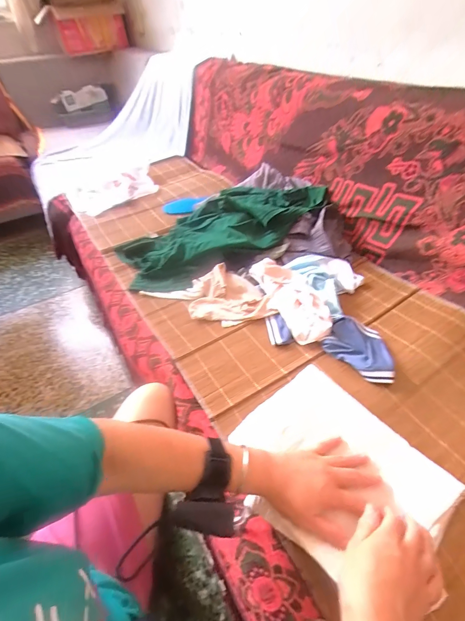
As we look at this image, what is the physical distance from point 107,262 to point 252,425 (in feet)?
2.188

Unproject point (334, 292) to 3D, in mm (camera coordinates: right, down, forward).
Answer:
(245, -42, 736)

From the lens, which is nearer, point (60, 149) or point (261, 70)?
point (261, 70)

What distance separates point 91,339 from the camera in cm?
126.9

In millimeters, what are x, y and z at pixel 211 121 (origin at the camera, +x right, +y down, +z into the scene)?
(-82, -747, 1213)

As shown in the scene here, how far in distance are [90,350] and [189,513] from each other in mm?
1005

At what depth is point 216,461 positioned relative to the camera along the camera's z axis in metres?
0.376

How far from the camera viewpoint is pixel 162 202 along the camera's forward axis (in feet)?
3.786

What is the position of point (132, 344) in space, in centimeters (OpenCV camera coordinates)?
(-23.5, 8.1, 72.4)

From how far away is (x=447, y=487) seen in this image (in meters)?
0.439

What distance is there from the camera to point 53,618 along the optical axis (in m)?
0.206

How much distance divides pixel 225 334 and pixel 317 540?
15.81 inches

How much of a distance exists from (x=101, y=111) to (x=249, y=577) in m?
2.445

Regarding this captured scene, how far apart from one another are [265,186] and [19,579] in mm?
1016

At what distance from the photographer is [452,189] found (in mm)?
639

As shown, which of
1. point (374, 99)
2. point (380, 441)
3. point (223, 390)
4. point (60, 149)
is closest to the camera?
point (380, 441)

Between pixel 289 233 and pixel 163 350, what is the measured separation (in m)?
0.490

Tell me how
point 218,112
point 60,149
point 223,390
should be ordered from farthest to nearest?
point 60,149 > point 218,112 > point 223,390

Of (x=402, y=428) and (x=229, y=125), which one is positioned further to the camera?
(x=229, y=125)

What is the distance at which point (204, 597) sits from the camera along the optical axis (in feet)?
2.253

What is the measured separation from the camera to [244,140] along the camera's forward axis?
1.121 m

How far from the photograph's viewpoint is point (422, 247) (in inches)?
28.09

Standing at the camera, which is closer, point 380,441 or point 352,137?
point 380,441
